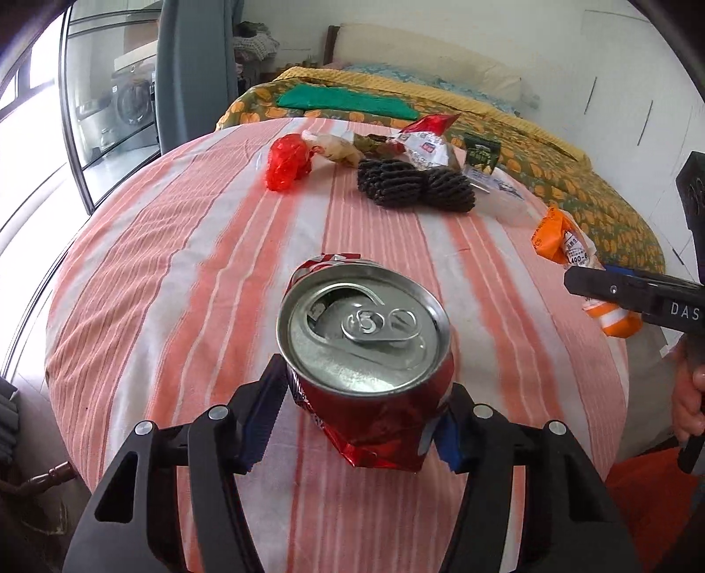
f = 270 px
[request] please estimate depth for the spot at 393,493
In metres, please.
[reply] Around 0.097 metres
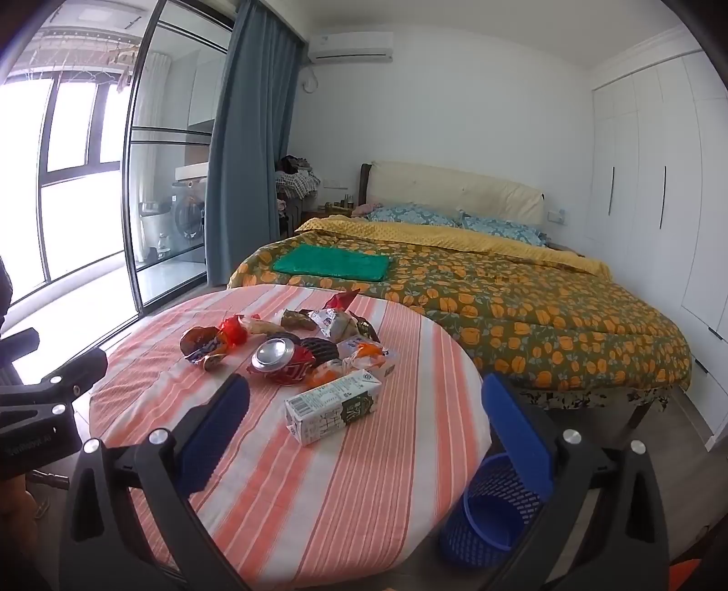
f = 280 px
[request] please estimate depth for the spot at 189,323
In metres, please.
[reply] Around 0.504 metres
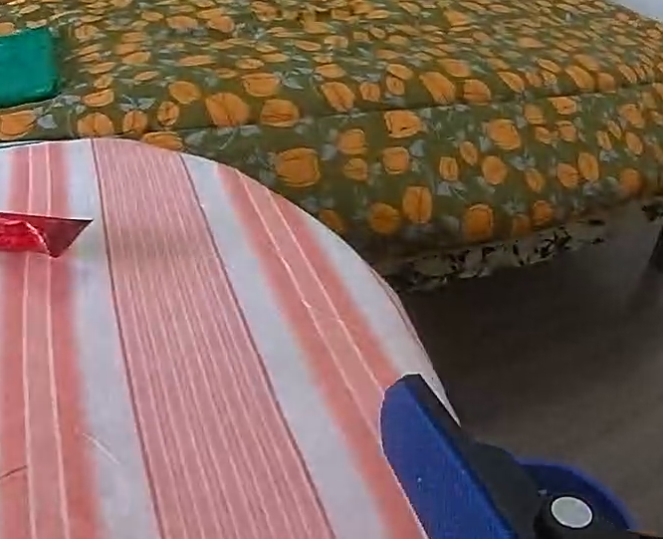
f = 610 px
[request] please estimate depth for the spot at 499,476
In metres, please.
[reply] Around 0.090 metres
